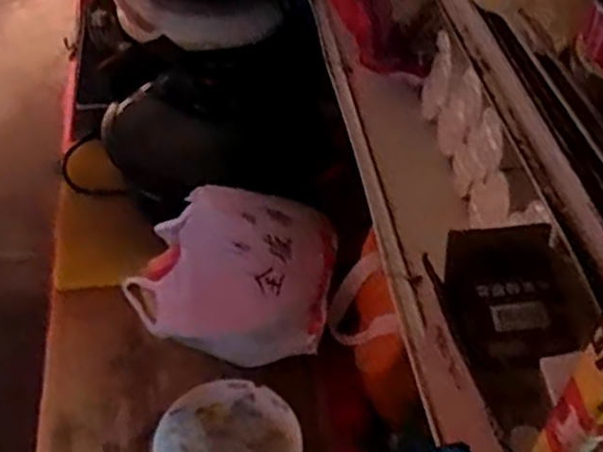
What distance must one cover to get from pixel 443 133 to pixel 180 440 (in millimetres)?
508

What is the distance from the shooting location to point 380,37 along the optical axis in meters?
0.967

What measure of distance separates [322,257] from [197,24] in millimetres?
572

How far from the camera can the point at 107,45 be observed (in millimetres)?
1518

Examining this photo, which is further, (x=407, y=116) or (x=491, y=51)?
(x=407, y=116)

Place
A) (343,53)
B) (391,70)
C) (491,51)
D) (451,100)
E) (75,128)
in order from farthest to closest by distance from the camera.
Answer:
(75,128) → (343,53) → (391,70) → (451,100) → (491,51)

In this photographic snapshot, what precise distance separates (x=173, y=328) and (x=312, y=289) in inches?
7.49

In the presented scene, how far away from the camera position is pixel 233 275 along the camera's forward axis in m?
0.984

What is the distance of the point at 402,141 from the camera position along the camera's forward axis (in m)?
1.054

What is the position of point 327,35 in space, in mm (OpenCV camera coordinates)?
(41, -301, 1196)

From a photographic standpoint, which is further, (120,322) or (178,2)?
(178,2)

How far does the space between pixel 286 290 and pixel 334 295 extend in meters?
0.103

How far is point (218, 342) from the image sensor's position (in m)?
0.995

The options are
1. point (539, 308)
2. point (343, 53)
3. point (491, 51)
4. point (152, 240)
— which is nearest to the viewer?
point (491, 51)

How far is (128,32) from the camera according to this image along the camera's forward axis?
140.8cm

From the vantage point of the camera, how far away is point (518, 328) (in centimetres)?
61.1

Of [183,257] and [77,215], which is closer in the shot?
[183,257]

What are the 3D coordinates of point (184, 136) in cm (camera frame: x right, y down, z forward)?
(-20.1, -15.3, 128.9)

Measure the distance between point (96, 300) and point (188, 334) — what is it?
0.265 meters

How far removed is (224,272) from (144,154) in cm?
40.5

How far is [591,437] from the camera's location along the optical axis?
1.340ft

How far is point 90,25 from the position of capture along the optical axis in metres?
1.492

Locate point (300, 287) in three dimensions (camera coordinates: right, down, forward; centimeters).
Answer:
(-0.2, 8.2, 100.0)
